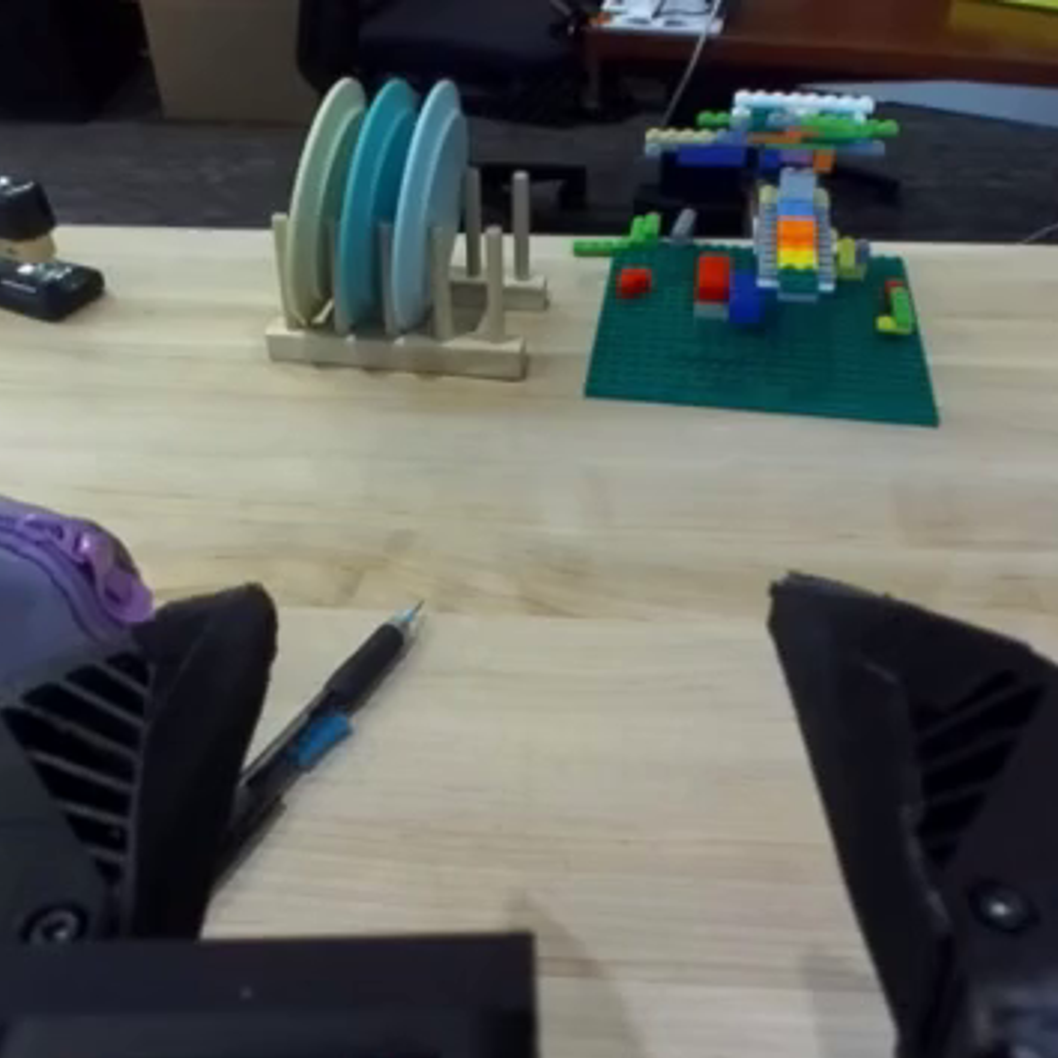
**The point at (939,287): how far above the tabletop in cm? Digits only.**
0.0

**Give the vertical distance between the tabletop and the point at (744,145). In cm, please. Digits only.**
8.7

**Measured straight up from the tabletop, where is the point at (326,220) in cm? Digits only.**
7.6

